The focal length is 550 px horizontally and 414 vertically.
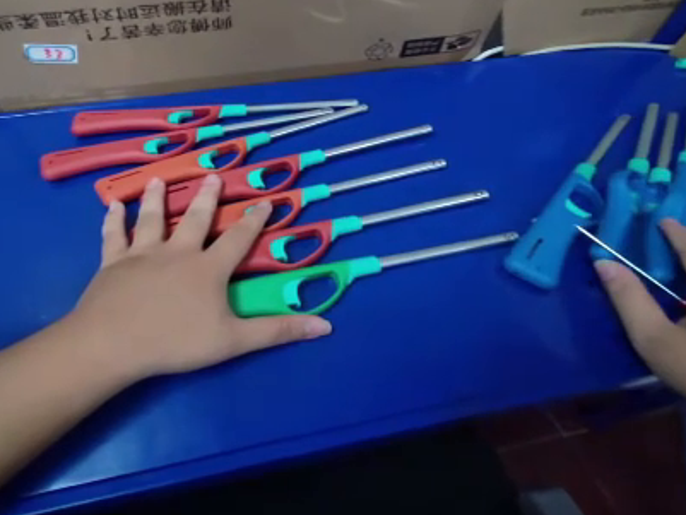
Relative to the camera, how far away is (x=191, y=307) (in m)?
0.315

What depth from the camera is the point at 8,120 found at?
18.25 inches

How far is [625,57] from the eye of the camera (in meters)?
0.612

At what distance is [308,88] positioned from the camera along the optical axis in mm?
519

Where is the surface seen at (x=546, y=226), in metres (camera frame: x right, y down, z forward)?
(0.142, -0.034, 0.431)

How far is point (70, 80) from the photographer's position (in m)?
0.439

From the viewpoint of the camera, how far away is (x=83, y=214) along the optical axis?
402mm

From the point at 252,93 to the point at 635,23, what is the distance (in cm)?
44.5

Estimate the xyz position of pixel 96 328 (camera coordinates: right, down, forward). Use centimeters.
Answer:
(-12.5, 4.6, 28.7)

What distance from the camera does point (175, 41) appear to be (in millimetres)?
426

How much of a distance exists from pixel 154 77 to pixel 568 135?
1.264ft

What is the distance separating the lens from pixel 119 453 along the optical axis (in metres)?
0.325

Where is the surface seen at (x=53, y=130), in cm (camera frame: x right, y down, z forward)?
(-27.0, -14.8, 45.9)

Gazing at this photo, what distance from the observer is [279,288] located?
1.229 feet
